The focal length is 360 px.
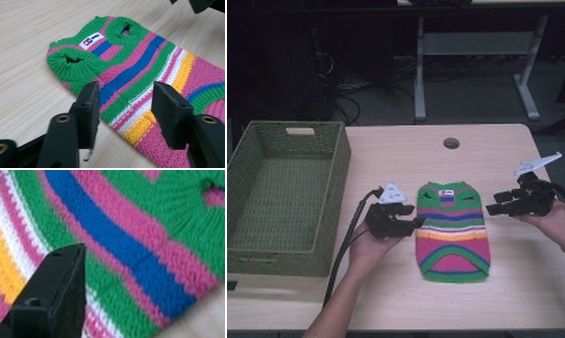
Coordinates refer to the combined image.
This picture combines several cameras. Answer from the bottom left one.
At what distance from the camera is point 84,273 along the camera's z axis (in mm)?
101

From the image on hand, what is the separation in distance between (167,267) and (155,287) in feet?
0.035

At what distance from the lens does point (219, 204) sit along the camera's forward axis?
0.578 feet

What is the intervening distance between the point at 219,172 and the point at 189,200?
0.022 m

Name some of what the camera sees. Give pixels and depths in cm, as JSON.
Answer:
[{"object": "sweater", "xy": [97, 212], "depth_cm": 19.5}]

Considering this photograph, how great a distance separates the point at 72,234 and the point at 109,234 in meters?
0.021

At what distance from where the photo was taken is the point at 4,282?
192 mm

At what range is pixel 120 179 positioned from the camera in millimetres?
200

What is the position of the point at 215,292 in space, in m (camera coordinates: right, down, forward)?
(0.047, 0.017, 0.163)

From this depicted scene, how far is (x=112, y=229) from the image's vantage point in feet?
0.608

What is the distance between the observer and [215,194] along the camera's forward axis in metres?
0.180

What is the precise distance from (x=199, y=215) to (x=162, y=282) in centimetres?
3.8

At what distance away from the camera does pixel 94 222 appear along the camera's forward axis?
192 millimetres

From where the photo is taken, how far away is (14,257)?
0.650 feet

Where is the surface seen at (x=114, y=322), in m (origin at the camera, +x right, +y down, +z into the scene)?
(0.001, 0.030, 0.162)
